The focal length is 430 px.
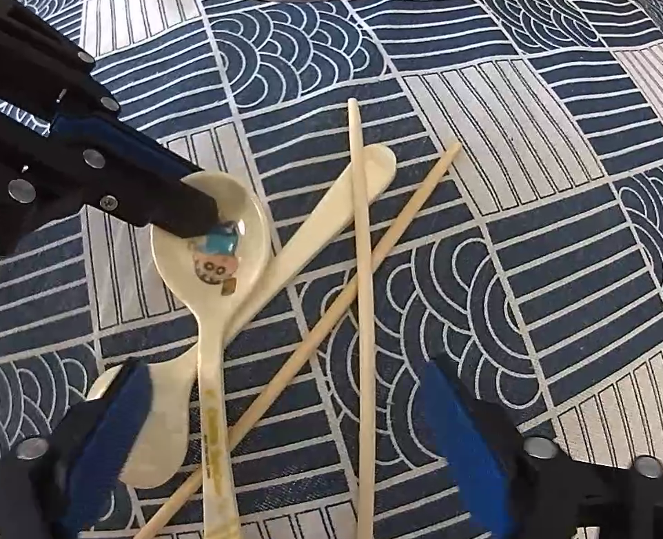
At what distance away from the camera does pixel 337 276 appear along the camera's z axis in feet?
0.479

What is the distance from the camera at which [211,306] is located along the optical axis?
5.39 inches

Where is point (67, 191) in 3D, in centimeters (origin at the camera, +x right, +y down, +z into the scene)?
(-6.6, -1.9, 9.0)

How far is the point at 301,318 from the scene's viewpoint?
0.464 ft

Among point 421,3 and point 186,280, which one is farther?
point 421,3

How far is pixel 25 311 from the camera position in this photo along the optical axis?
0.459 feet

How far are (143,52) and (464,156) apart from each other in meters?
0.166

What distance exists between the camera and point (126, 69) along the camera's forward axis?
0.586ft

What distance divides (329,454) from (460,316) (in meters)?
0.063

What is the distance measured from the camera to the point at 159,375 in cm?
13.1

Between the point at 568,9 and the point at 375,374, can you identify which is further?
the point at 568,9

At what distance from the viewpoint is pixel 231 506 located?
11.5 centimetres

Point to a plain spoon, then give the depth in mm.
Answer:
(322, 214), 149 mm

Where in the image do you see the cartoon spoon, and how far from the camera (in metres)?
(212,269), 0.140 metres

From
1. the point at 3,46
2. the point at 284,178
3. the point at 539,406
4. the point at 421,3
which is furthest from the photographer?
the point at 421,3

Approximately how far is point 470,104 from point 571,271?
83 millimetres

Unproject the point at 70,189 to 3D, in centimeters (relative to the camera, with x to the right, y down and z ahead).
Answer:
(-6.5, -2.0, 9.1)

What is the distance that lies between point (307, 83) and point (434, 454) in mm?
155

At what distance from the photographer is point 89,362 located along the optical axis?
0.135 meters
